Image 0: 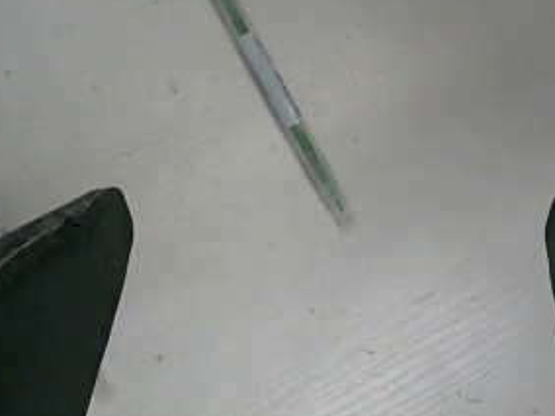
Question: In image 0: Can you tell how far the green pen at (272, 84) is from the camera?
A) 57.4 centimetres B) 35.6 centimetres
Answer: B

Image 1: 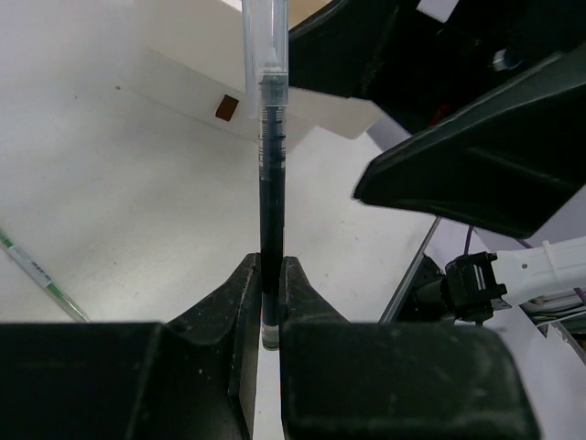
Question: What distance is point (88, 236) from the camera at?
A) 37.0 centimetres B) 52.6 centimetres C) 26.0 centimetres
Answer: A

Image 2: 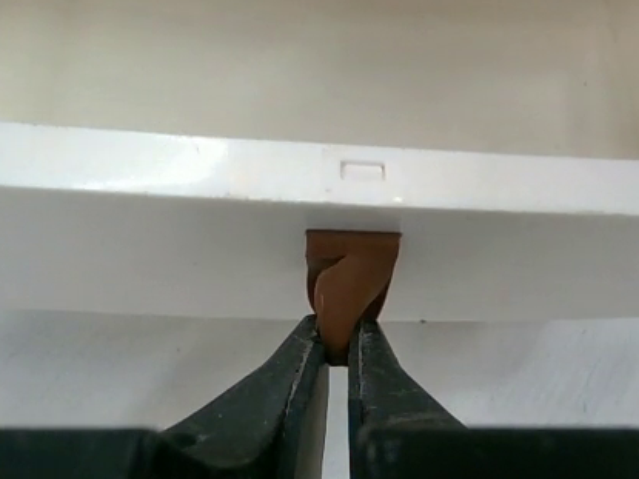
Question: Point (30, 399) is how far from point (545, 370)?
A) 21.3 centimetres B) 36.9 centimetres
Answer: A

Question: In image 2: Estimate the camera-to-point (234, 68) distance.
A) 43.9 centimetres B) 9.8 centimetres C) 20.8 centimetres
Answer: C

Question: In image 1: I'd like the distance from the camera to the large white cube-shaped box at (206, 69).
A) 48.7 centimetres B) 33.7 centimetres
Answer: B

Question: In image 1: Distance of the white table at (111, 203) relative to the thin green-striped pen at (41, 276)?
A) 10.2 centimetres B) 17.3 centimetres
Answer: A

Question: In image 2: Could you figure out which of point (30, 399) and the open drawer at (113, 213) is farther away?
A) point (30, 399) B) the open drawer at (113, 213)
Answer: A

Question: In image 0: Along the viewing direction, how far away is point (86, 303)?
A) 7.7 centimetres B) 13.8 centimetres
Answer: B

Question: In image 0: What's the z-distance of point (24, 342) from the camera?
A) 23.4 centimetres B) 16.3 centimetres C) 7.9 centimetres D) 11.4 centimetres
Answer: D

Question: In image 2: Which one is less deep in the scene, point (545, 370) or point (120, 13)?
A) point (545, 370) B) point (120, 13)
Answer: B

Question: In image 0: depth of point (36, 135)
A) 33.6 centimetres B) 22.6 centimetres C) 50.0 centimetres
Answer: A

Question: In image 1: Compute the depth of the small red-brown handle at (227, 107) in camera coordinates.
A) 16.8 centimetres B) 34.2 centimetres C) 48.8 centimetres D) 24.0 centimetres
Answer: C

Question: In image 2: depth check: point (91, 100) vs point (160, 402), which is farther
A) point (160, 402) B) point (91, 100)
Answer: A

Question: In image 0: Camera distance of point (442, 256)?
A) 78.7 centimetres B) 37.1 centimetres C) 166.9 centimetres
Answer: B

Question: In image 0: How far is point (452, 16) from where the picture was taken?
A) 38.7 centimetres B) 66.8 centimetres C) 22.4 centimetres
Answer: A

